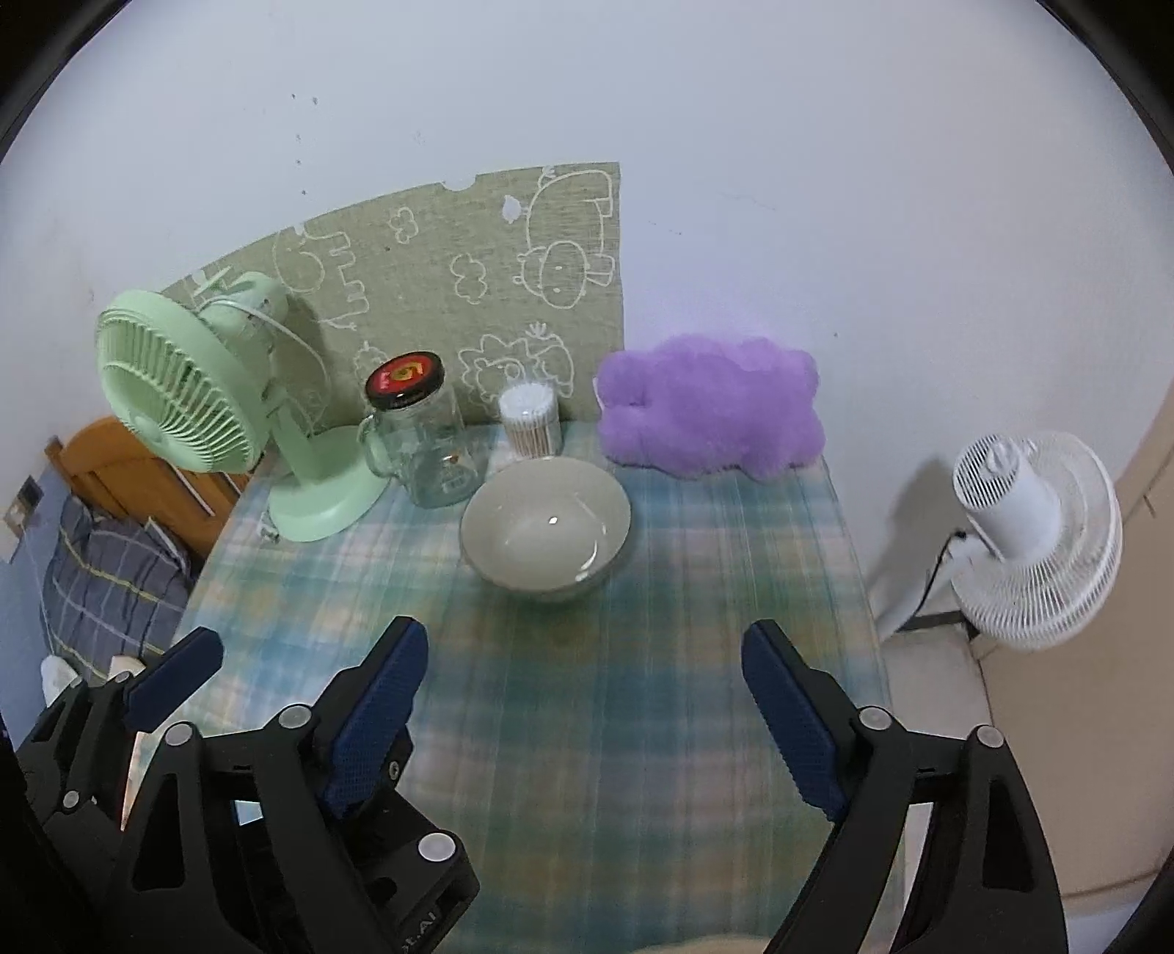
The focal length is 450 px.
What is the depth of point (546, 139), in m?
0.286
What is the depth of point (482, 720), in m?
0.300
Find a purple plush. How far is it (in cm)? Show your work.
Position in the image: (695, 405)
Edge pixels: (708, 472), (713, 340)
Size in the image = sqrt((713 - 708)**2 + (472 - 340)**2) = 132 px
Physical size ~ 12.5 cm
Depth = focal length * physical size / size in the image = 450 * 12.5 / 132 = 42.6 cm
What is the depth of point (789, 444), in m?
0.397
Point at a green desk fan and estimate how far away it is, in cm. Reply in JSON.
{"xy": [205, 385], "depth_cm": 23.2}
